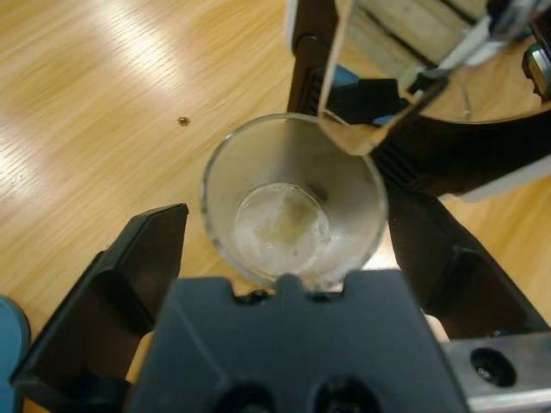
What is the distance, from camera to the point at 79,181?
7.63 inches

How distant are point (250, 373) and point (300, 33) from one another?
0.112 m

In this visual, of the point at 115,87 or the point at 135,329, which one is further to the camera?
the point at 115,87

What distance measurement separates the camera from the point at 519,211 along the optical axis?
23.8 centimetres

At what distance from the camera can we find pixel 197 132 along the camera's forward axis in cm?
21.5

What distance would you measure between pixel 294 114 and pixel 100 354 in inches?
3.93

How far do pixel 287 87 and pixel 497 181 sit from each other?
20.3 cm

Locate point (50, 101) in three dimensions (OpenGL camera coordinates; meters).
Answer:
(-0.190, 0.101, -0.206)

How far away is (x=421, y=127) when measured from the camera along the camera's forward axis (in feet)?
0.280

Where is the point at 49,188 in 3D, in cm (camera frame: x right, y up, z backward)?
(-17.4, 2.6, -19.0)

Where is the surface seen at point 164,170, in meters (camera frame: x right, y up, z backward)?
(-0.093, 0.042, -0.204)

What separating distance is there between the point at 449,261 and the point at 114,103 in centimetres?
25.9

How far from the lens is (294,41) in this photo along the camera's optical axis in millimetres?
102

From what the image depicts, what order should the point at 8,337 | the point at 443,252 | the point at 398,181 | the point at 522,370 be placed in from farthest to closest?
the point at 8,337 > the point at 398,181 > the point at 443,252 > the point at 522,370

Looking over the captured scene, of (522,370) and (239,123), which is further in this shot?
(239,123)

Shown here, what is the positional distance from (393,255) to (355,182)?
0.122 m

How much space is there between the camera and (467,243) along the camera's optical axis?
7.3cm

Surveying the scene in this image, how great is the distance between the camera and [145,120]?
8.36 inches

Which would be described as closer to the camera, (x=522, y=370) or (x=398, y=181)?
(x=522, y=370)

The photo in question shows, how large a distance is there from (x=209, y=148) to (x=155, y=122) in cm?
5.0

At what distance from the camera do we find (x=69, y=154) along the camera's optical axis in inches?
7.78

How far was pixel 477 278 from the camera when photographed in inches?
2.78

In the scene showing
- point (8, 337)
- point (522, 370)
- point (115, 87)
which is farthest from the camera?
point (115, 87)
